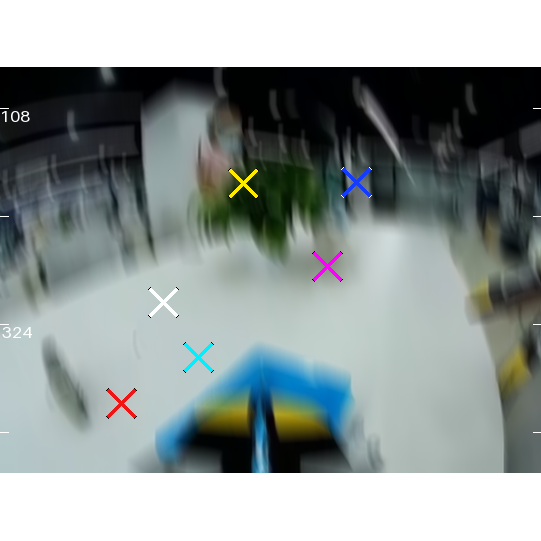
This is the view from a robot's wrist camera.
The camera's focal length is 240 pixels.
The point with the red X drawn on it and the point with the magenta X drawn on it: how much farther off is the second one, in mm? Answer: 407 millimetres.
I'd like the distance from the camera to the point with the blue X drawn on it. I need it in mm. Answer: 5377 millimetres.
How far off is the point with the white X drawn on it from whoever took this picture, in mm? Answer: 534 millimetres.
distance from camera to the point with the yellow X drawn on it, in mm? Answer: 613 millimetres.
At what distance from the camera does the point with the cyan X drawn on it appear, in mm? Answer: 352 millimetres.
